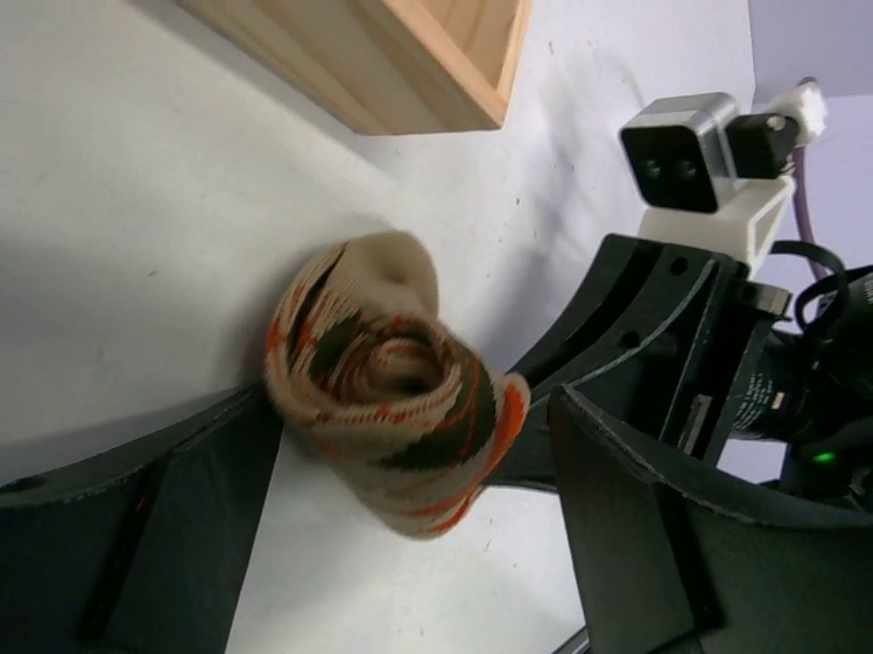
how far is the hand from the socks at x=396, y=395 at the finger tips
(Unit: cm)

roughly 0.5 centimetres

